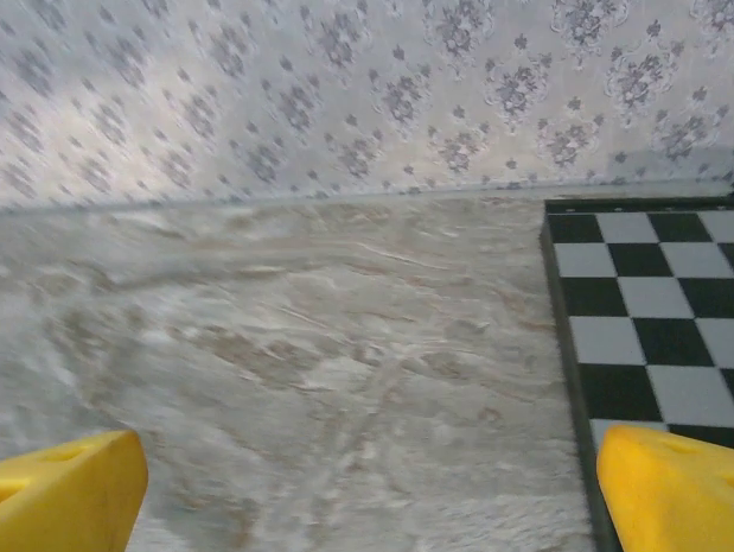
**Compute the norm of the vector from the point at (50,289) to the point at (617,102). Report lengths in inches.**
about 24.5 inches

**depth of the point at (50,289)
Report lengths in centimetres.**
about 49.2 centimetres

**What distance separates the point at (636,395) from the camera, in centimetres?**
about 27.4 centimetres

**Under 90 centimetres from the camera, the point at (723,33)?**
yes

